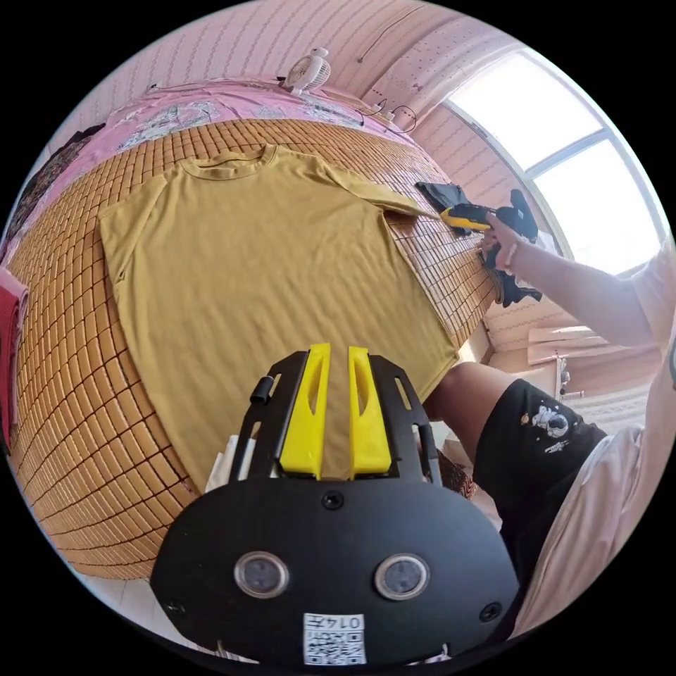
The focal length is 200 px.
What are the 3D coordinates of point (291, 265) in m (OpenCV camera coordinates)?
(-0.066, -0.106, 0.250)

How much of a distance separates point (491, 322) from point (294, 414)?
1.856 m

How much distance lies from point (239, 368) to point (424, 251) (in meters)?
0.433

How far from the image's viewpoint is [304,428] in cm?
7.2

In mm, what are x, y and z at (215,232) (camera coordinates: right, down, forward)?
(-169, -152, 212)

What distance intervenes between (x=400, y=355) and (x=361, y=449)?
9.72 inches

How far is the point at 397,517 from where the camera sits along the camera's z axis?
0.133 ft

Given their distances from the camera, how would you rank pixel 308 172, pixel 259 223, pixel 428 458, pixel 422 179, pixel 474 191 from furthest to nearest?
pixel 474 191
pixel 422 179
pixel 308 172
pixel 259 223
pixel 428 458

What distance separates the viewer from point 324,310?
0.843 ft

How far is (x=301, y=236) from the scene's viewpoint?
0.878ft

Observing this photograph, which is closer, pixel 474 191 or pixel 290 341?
pixel 290 341

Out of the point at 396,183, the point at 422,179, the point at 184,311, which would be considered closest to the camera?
the point at 184,311

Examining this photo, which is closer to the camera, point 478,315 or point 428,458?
point 428,458

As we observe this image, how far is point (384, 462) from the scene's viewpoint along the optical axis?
61 millimetres

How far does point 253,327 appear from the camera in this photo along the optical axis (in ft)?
0.700

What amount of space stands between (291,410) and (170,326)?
0.196 meters

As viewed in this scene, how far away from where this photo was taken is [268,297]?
22.8 centimetres

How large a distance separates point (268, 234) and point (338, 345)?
0.186 m

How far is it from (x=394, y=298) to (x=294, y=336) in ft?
0.589

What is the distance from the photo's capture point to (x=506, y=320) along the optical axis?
127.0 centimetres

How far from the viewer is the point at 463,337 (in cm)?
40.6

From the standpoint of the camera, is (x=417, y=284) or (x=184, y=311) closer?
(x=184, y=311)

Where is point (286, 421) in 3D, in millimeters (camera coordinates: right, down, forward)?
(-21, 30, 73)
